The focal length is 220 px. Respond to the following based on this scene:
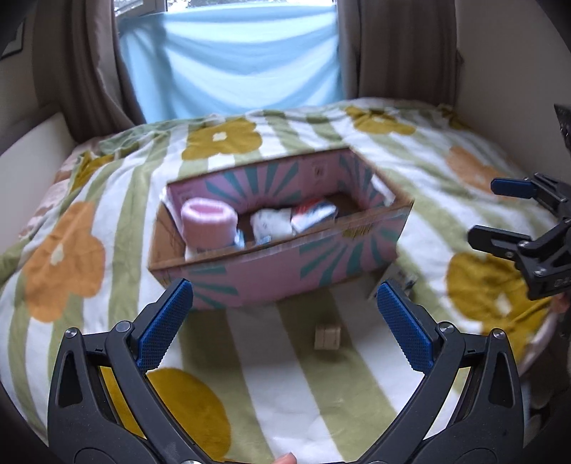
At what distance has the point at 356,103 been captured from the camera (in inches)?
33.69

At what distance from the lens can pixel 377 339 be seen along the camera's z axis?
0.227m

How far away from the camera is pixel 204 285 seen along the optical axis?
0.723ft

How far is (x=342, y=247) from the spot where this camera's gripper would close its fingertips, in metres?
0.128

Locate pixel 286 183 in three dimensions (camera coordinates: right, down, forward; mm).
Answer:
(2, -58, 361)

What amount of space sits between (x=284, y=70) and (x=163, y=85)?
613 mm

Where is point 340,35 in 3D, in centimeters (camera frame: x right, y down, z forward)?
(26.4, -87.7, 75.6)

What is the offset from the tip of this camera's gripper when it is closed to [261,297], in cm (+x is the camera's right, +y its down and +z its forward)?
(-3.0, 6.5, 13.1)

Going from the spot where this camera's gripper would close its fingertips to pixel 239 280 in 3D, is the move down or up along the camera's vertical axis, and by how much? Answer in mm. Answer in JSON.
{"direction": "down", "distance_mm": 33}

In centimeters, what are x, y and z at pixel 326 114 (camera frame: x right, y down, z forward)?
(15.4, -39.1, 75.0)

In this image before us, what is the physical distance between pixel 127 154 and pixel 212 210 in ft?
1.818

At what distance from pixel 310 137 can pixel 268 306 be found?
20.53 inches

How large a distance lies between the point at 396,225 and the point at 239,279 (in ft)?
0.649

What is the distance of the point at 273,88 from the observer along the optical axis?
981 mm

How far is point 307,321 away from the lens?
256 mm

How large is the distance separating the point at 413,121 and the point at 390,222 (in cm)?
74.4

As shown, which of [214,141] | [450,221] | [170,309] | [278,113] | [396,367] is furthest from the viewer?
[278,113]

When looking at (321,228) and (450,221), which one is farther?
(450,221)

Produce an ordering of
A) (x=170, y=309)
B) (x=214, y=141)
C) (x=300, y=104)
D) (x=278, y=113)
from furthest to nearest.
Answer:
(x=300, y=104), (x=278, y=113), (x=214, y=141), (x=170, y=309)

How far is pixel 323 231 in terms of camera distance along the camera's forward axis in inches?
8.44

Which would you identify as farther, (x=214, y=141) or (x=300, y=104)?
(x=300, y=104)

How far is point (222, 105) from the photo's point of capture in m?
0.978

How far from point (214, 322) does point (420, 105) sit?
1240 millimetres

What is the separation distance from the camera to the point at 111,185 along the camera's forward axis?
0.397 metres

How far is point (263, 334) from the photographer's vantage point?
245 mm

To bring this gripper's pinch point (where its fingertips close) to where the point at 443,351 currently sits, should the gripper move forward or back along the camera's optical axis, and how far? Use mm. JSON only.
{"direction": "back", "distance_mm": 80}
